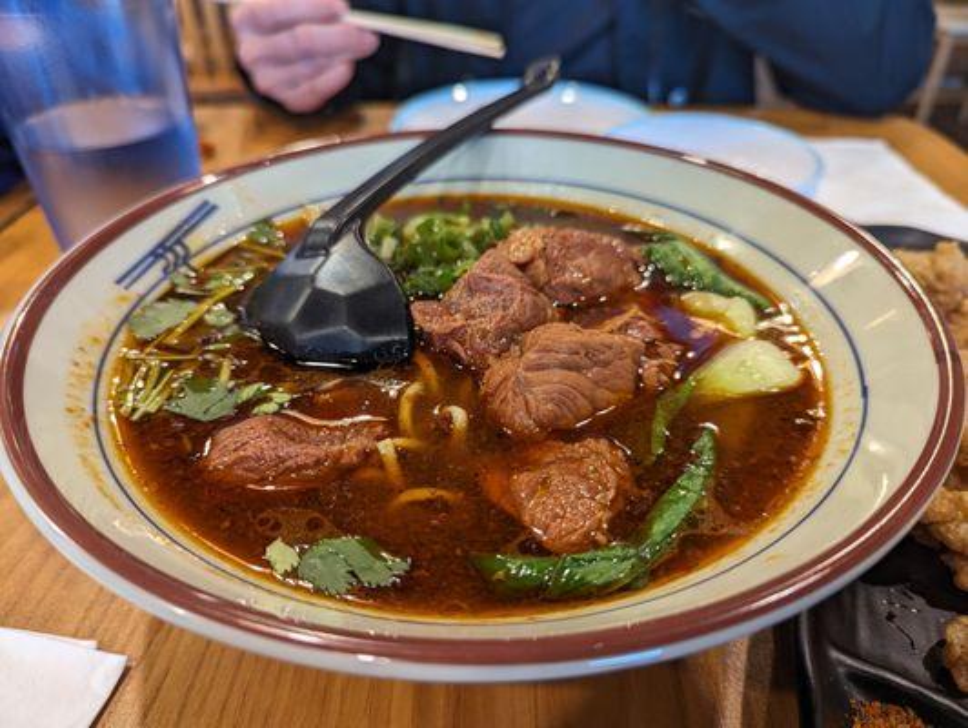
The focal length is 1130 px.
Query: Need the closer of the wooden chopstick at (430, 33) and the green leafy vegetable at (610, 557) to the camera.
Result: The green leafy vegetable, it seems.
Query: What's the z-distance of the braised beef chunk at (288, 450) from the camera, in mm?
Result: Close to 330 mm.
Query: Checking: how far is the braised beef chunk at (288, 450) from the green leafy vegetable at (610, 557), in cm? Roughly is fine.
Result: My estimate is 10 cm.
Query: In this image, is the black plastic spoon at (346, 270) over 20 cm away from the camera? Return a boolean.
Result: true
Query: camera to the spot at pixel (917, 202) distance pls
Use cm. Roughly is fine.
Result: I'd estimate 52 cm.
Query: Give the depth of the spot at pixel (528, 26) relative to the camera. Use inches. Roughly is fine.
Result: 28 in.
